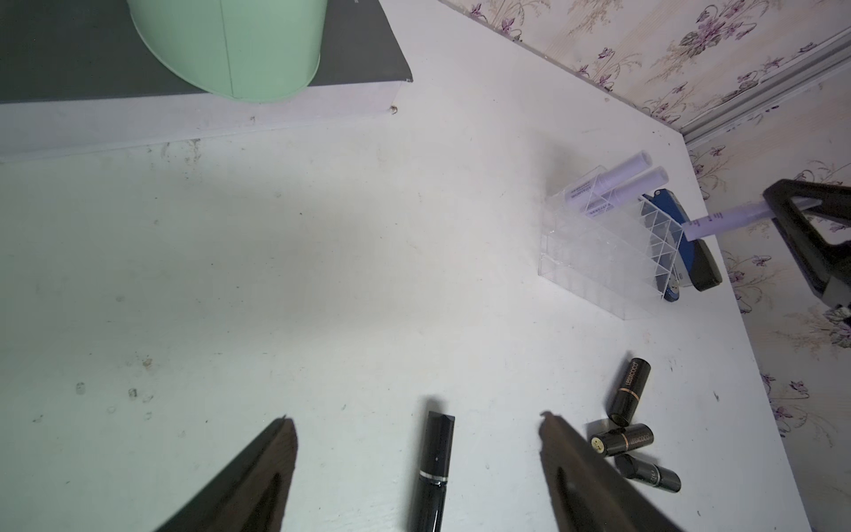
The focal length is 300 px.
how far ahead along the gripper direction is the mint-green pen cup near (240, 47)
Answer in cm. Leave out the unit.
12.7

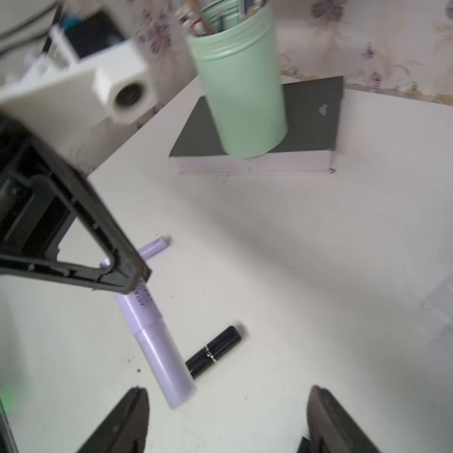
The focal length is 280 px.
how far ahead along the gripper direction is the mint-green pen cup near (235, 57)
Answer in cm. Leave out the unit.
30.3

